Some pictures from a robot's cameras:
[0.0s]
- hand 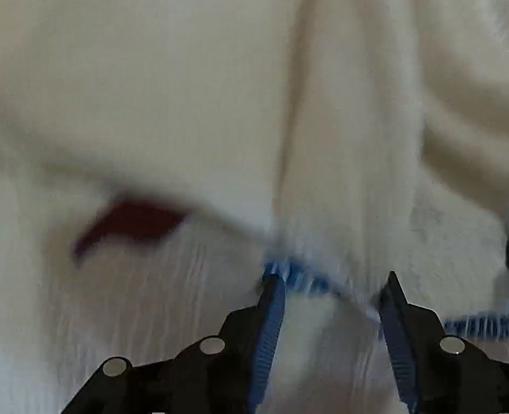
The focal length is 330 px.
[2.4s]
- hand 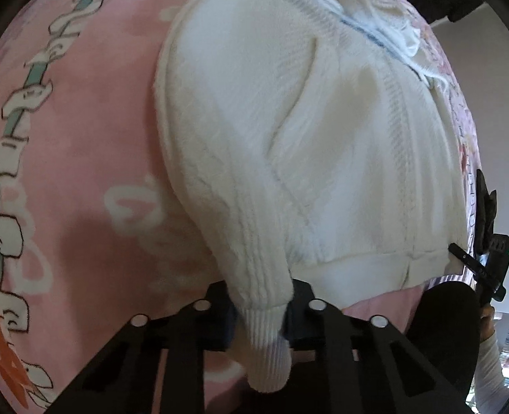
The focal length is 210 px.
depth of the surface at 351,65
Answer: Roughly 15.2cm.
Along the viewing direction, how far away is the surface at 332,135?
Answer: Around 13.7cm.
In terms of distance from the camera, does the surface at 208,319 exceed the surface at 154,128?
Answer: no
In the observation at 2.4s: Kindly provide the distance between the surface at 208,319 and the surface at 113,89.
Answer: approx 12.7cm
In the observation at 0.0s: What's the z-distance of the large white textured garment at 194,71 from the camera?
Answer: 11.8cm.
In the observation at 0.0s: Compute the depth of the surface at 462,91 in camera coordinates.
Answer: Around 10.9cm.
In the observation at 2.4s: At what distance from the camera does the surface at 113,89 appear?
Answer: Depth: 8.3cm.
